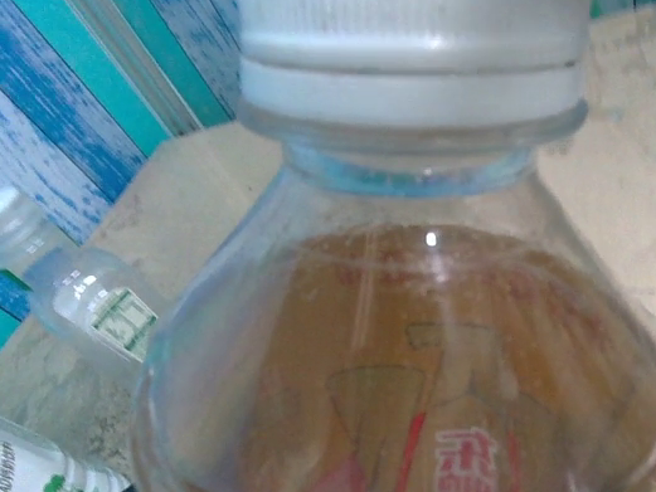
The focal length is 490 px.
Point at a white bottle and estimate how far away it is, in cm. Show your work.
Pixel: (88, 297)
Opposite edges: (41, 322), (94, 248)
Apparent size = √((94 - 41)² + (322 - 248)²) = 91 px
Physical size ≈ 5.3 cm
Distance from the camera = focal length × physical size / apparent size = 490 × 5.3 / 91 = 28.5 cm
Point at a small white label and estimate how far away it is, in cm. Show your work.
Pixel: (125, 321)
Opposite edges: (97, 307), (149, 333)
Apparent size = √((149 - 97)² + (333 - 307)²) = 58 px
Physical size ≈ 3.6 cm
Distance from the camera = focal length × physical size / apparent size = 490 × 3.6 / 58 = 30.4 cm
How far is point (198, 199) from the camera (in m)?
0.548
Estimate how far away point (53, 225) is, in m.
0.287
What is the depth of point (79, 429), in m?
0.360
